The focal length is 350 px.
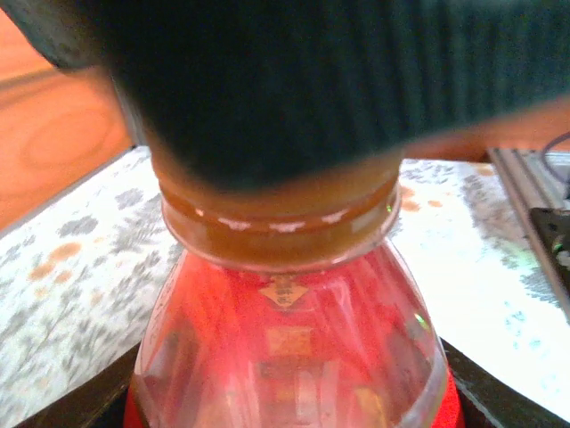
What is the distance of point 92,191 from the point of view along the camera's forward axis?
600mm

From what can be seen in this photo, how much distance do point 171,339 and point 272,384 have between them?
21mm

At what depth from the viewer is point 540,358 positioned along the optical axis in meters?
0.295

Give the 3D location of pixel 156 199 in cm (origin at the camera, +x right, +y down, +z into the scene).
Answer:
(-21.0, -2.3, 56.2)

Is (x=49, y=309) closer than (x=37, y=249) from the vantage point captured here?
Yes

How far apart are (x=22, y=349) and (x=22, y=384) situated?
0.043 metres

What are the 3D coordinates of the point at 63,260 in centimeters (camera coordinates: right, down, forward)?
(-28.7, 6.1, 44.5)

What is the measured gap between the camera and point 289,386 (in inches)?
2.42

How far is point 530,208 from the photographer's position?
0.475 meters

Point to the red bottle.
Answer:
(294, 339)

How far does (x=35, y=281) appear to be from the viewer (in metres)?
0.416

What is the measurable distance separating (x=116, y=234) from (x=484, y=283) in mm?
467

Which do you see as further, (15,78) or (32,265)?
(15,78)

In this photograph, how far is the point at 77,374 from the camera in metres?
0.309

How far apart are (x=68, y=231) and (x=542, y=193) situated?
696 mm

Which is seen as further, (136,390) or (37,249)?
(37,249)

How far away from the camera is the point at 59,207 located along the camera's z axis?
0.560 metres

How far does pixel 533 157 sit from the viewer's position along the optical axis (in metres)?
0.598
